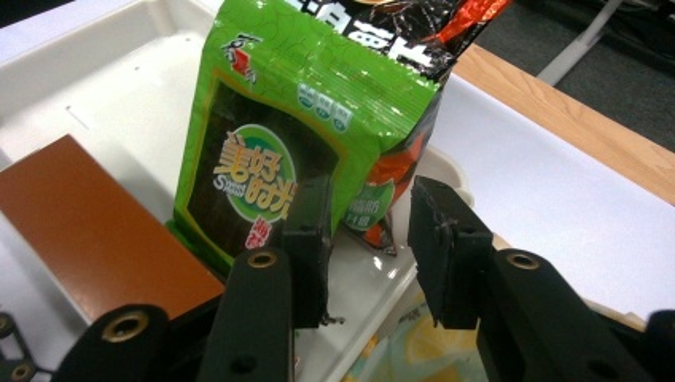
Looking through the camera, the brown biscuit box located at (x=88, y=231) is about 17 cm away.
The spot at pixel (x=376, y=296) and the green seaweed snack packet located at (x=271, y=136) differ in depth, and the closer of them is the green seaweed snack packet located at (x=271, y=136).
Subtracting the depth of the spot at pixel (x=655, y=336) from that of the spot at pixel (x=620, y=137) gives 27 cm.
Relative to the camera, the spot at pixel (x=263, y=183) sits at a depth of 17 cm.
The Euclidean distance from the green seaweed snack packet located at (x=271, y=136) to the spot at pixel (x=179, y=234) measures 10 cm.
